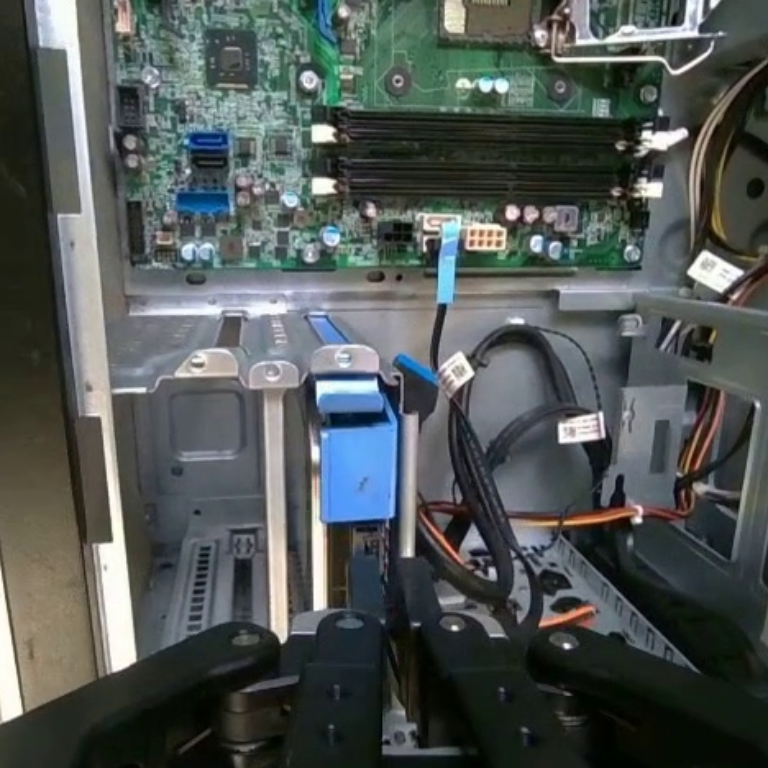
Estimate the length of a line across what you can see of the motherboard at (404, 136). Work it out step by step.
True span: about 23.2 cm
Edge pixels: (115, 136), (640, 136)
Apparent span = 640 - 115 = 525 px
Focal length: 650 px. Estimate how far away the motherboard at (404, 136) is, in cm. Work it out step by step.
Distance = focal length * true span / apparent span = 650 * 23.2 / 525 = 28.7 cm
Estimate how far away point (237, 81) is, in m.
0.273
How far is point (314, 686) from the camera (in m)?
0.094
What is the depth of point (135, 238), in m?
0.282
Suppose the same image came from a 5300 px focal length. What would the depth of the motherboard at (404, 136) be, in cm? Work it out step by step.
Distance = focal length * true span / apparent span = 5300 * 23.2 / 525 = 234.2 cm
